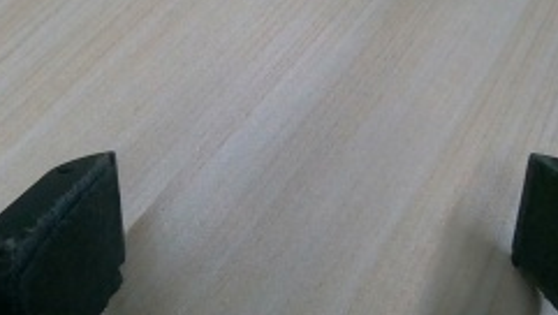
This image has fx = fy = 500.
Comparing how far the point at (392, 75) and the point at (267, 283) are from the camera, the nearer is the point at (267, 283).
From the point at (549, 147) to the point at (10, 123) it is 4.9 inches.
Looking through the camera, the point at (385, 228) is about 4.2 inches away.
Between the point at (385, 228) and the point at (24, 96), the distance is 3.6 inches.
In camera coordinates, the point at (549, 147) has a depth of 4.5 inches.
